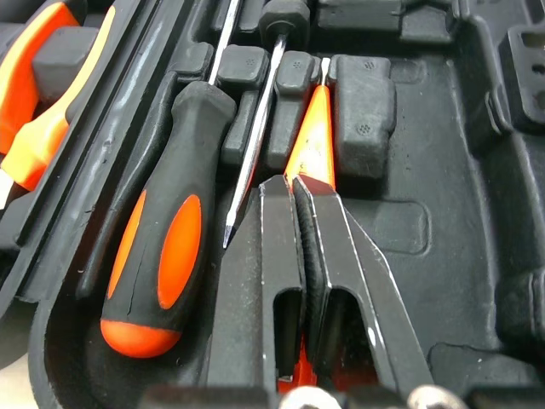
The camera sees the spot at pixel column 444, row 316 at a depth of 10 centimetres.
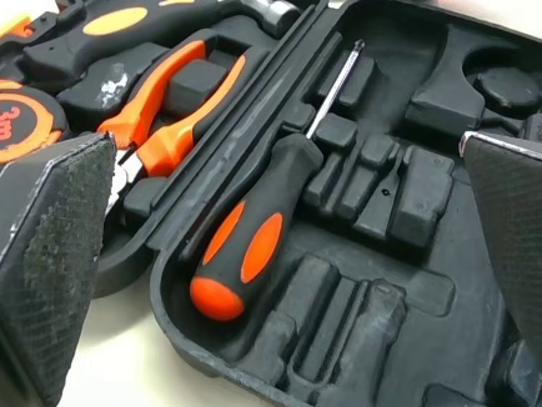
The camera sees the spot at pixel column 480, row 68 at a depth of 28 centimetres.
